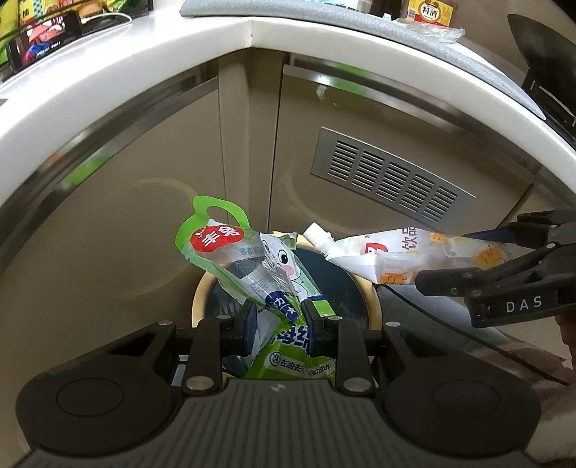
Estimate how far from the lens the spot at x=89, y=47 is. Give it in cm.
Estimated at 19.9 cm.
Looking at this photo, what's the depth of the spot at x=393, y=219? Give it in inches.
Around 15.0 in.
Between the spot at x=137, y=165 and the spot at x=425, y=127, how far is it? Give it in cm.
Somewhere around 30.4 cm.
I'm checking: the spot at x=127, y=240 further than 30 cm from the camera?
No.
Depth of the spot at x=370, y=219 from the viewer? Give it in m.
0.403 m or so.
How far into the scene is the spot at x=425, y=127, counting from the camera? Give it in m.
0.259 m from the camera.
